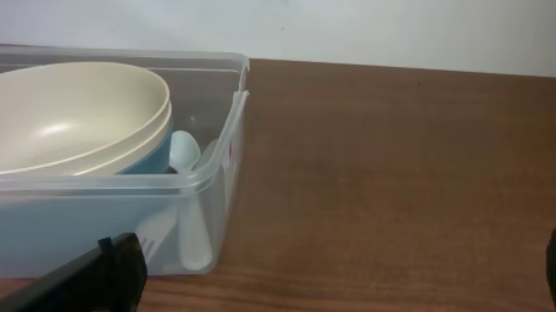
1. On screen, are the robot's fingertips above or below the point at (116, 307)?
Above
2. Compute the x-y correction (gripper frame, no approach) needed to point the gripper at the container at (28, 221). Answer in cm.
Left 18.2 cm, then down 8.5 cm
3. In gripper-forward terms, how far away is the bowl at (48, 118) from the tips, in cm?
Approx. 25.2 cm
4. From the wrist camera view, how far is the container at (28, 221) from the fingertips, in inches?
Approx. 9.0 in
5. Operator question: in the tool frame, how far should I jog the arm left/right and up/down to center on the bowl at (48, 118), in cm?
Left 26.7 cm, then down 8.7 cm
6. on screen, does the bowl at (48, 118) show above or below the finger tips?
Above
